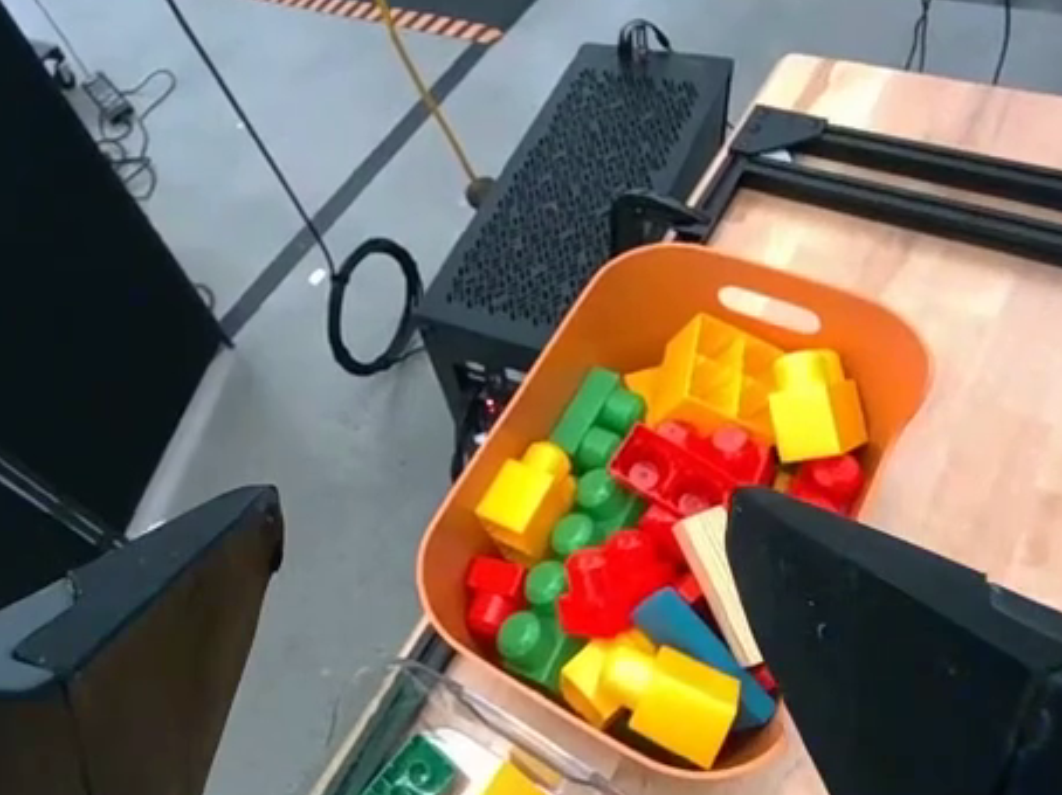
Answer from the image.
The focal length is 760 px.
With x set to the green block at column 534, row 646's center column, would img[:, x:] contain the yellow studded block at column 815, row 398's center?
yes
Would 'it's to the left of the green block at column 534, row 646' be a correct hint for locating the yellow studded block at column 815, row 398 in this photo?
no
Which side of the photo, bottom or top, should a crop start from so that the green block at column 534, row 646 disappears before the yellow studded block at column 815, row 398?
bottom
